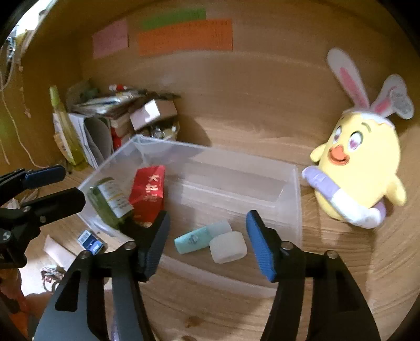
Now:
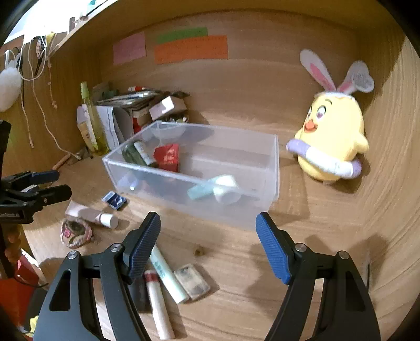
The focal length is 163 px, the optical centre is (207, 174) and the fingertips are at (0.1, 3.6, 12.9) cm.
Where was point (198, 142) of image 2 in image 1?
[191, 157]
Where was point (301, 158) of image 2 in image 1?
[321, 195]
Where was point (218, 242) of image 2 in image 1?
[213, 312]
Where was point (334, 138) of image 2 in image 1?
[367, 179]
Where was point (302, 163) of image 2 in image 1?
[321, 201]
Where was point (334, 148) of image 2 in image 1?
[364, 191]
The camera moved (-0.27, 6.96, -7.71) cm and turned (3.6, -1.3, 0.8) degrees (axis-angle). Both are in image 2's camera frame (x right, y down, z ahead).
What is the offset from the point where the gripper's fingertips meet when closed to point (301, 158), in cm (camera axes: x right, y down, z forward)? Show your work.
In image 1: (321, 195)
Lens distortion: too large to triangulate
Estimated depth ≈ 26.8 cm
Right of the camera ≈ 17.7 cm
Down from the camera ≈ -3.1 cm
Offset = (right, down, depth) - fingertips = (17.7, -3.1, 26.8) - (0.1, 3.6, 12.9) = (17.6, -6.7, 13.9) cm
Is that point where the fingertips would close? no
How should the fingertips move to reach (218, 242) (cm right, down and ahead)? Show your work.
In image 1: (213, 312)
Lens distortion: too large to triangulate
Estimated depth ≈ 19.6 cm
Right of the camera ≈ 1.4 cm
Down from the camera ≈ 8.8 cm
Offset = (right, down, depth) - fingertips = (1.4, 8.8, 19.6) - (0.1, 3.6, 12.9) = (1.3, 5.2, 6.7) cm
Is that point where the fingertips would close? no
